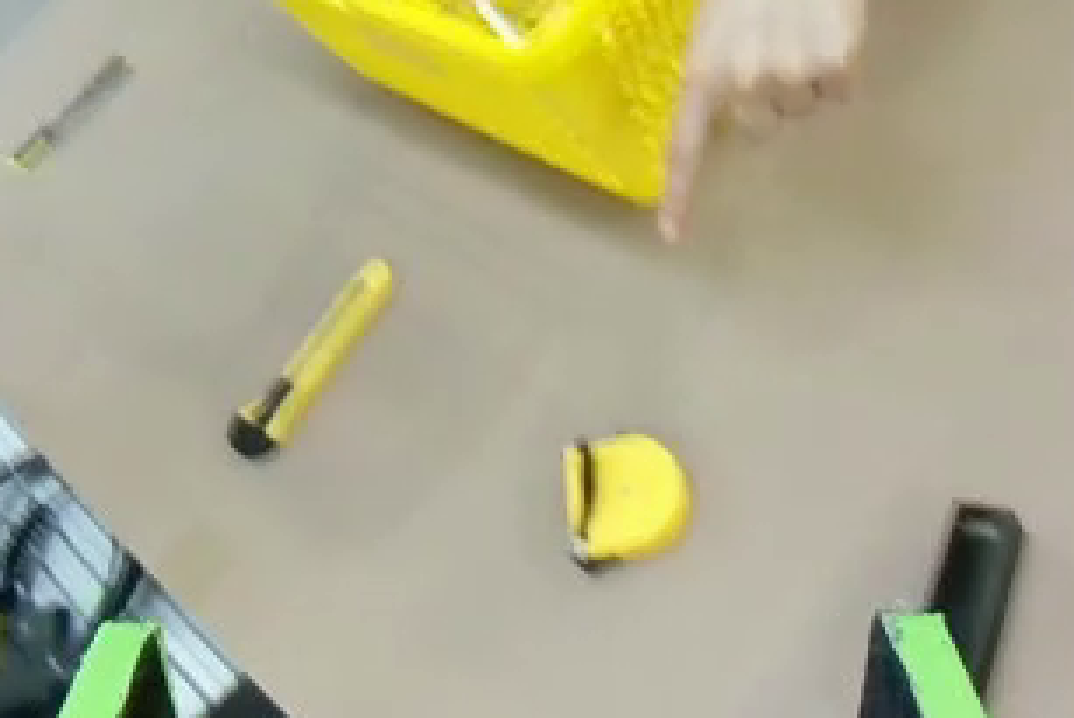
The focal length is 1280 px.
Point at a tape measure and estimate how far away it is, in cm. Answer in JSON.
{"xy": [624, 499], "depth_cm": 60.7}
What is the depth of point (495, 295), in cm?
73.6
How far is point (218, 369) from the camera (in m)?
0.798
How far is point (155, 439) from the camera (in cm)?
79.2
